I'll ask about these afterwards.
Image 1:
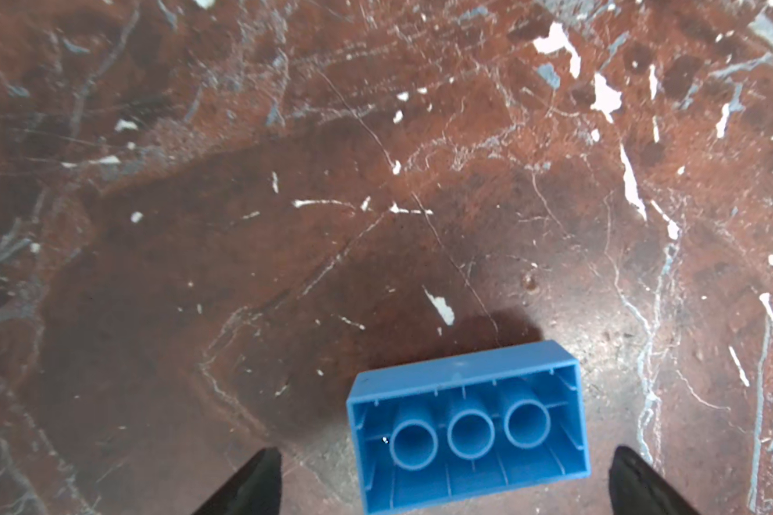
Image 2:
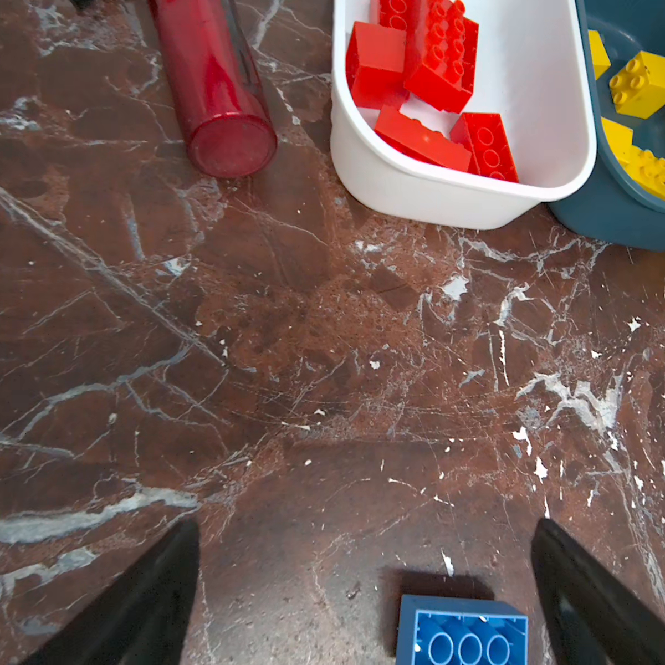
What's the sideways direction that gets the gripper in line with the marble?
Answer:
Left
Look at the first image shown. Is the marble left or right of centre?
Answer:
Left
